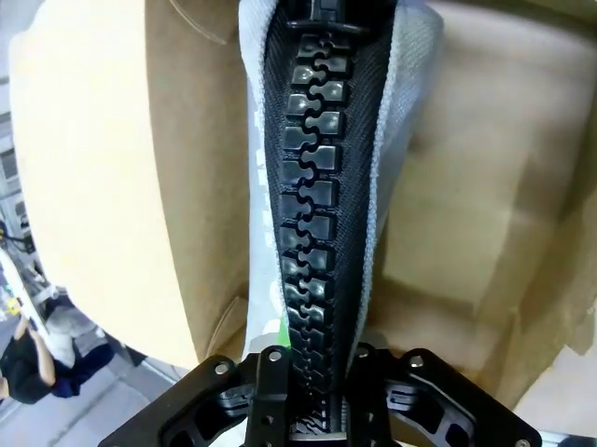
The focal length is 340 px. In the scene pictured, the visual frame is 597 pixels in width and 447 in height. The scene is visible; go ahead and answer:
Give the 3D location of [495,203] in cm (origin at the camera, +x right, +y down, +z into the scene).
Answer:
(10.5, -1.5, 16.0)

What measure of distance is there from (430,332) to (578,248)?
0.410 feet

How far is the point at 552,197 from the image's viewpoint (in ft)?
0.464

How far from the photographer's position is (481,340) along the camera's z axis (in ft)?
0.653

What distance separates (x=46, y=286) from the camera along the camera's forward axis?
147.3 cm

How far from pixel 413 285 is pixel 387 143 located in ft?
0.491

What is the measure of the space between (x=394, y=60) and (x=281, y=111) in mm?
29

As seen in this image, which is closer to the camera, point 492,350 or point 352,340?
point 352,340

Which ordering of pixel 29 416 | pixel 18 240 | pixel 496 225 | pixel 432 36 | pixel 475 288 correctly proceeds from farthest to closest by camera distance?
pixel 29 416 > pixel 18 240 > pixel 475 288 > pixel 496 225 > pixel 432 36

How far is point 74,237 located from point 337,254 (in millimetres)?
209

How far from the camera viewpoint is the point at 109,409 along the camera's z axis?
2.608 m

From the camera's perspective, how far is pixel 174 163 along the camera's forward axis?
0.150 m

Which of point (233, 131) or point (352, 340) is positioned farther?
point (233, 131)

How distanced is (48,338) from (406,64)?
2.277 m

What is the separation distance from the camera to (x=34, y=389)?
1615mm

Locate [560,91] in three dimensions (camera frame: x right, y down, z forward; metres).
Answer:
(0.124, -0.066, 0.118)

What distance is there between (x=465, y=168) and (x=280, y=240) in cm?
12.3

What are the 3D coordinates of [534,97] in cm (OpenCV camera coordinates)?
(11.3, -6.4, 12.6)

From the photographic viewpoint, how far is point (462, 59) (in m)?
0.135

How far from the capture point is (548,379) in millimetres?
185

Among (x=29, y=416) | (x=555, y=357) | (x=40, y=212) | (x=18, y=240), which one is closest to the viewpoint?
(x=555, y=357)

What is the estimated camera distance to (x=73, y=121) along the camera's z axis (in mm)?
151

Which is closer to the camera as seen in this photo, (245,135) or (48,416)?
(245,135)
